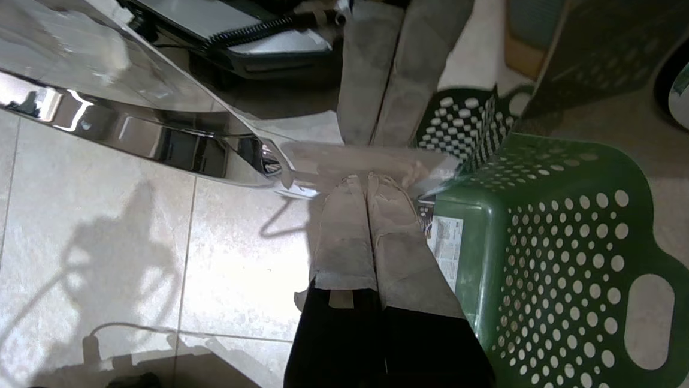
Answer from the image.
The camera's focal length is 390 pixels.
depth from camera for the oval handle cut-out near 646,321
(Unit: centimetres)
approx. 76.0 cm
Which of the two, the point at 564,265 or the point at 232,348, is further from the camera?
the point at 232,348
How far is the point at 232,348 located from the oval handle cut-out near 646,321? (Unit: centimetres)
approx. 80.3 cm
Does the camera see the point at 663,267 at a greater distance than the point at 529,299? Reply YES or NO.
NO
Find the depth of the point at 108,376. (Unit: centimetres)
approx. 69.2 cm
